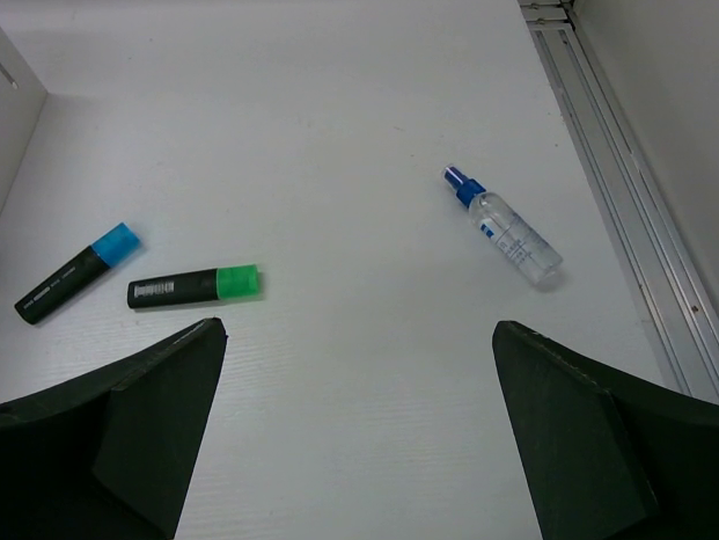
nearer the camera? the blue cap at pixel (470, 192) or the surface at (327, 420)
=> the surface at (327, 420)
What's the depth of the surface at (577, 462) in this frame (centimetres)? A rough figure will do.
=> around 9 centimetres
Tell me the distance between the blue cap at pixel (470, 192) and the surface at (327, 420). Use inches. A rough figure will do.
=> around 9 inches
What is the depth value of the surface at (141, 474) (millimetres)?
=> around 95 millimetres
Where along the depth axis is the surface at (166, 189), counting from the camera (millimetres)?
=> around 418 millimetres
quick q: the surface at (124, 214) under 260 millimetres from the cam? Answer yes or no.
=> no
